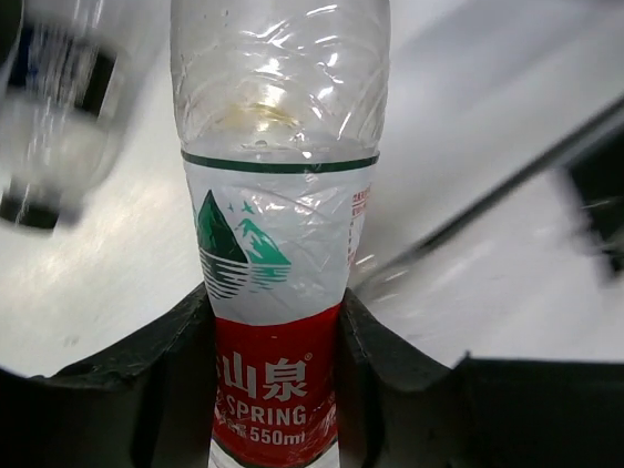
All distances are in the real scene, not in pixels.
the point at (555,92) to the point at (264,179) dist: 35.6 centimetres
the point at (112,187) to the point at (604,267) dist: 40.0 centimetres
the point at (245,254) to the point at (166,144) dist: 21.7 centimetres
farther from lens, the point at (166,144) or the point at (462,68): the point at (462,68)
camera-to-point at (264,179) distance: 9.6 centimetres
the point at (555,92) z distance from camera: 36.4 centimetres
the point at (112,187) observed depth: 28.5 centimetres
